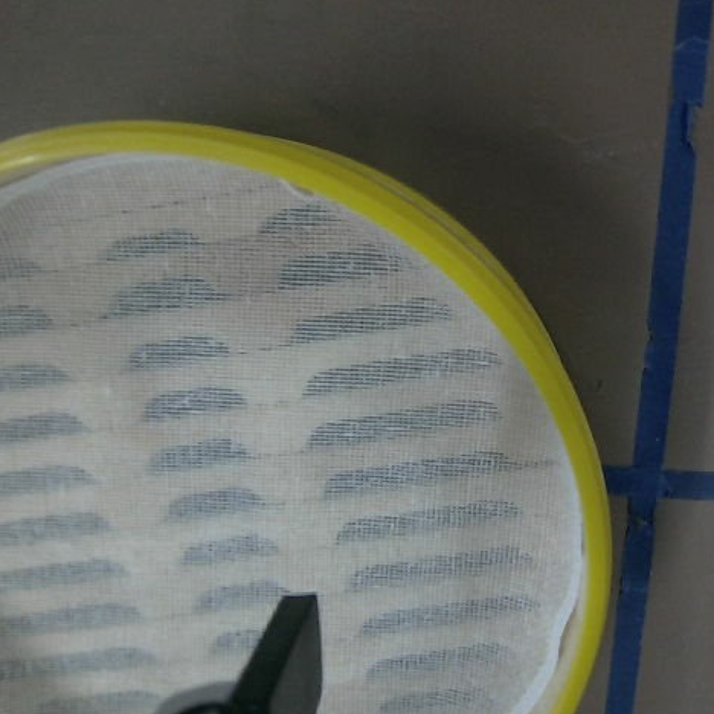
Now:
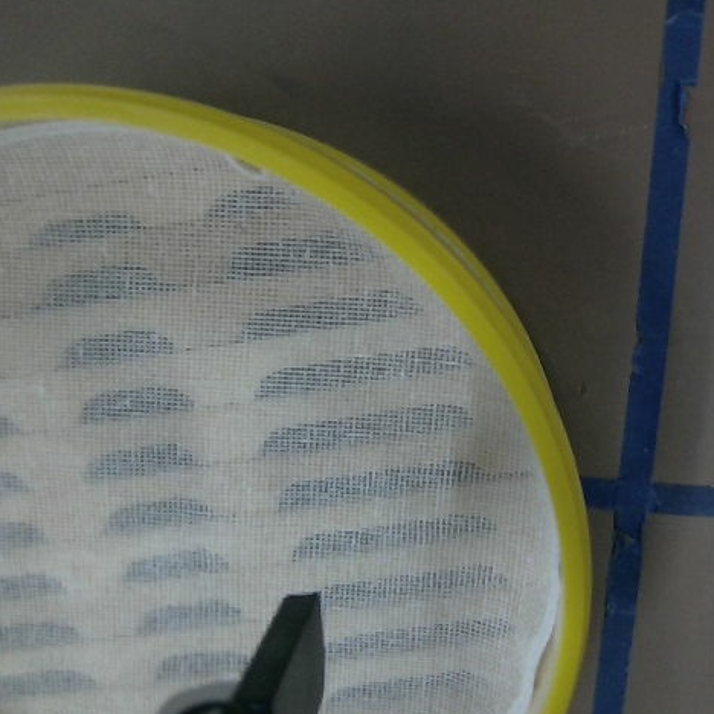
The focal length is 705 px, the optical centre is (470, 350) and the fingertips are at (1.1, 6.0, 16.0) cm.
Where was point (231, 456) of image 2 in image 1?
[280, 449]
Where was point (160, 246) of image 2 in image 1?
[217, 260]
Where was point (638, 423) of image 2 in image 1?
[650, 415]
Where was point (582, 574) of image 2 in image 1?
[603, 552]
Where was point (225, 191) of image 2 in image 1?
[276, 210]
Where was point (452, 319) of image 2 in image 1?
[483, 323]
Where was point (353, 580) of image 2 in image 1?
[392, 561]
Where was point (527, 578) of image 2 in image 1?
[551, 557]
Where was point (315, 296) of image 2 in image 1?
[357, 304]
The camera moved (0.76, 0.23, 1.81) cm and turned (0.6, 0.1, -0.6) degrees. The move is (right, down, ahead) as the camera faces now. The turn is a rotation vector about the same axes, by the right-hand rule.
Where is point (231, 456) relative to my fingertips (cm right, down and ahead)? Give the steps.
Same point in image 1: (280, 449)
Lens distortion: small
Without the rotation = (280, 449) rotated by (-0.6, -0.1, 0.6) degrees = (277, 455)
Shift in x = 277 - 231 = 46 px
Pixels from centre = 277 - 470 = -193 px
Depth = (focal length * move right - pixels from centre * move ahead) / shift = (705 * 0.76 - (-193) * 1.81) / 46 = (535.8 - (-349.33)) / 46 = 885.13 / 46 = 19.2 cm
Right of the camera = (x - centre x) * depth / focal length = (231 - 470) * 19.2 / 705 = -6.5 cm
Down from the camera = (y - centre y) * depth / focal length = (456 - 350) * 19.2 / 705 = 2.9 cm
From the fingertips = (right, down, depth) - fingertips = (-6.5, 2.9, 19.2) - (1.1, 6.0, 16.0) = (-7.6, -3.1, 3.2) cm
Is that point where the fingertips would close? no
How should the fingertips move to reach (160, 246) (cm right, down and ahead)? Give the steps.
Same point in image 1: (217, 260)
Lens distortion: small
Without the rotation = (217, 260) rotated by (-0.6, -0.1, 0.6) degrees = (217, 265)
Shift in x = 217 - 160 = 57 px
Pixels from centre = 217 - 470 = -253 px
Depth = (focal length * move right - pixels from centre * move ahead) / shift = (705 * 0.76 - (-253) * 1.81) / 57 = (535.8 - (-457.93)) / 57 = 993.73 / 57 = 17.4 cm
Right of the camera = (x - centre x) * depth / focal length = (160 - 470) * 17.4 / 705 = -7.7 cm
Down from the camera = (y - centre y) * depth / focal length = (246 - 350) * 17.4 / 705 = -2.6 cm
From the fingertips = (right, down, depth) - fingertips = (-7.7, -2.6, 17.4) - (1.1, 6.0, 16.0) = (-8.8, -8.6, 1.4) cm
Is that point where the fingertips would close? no
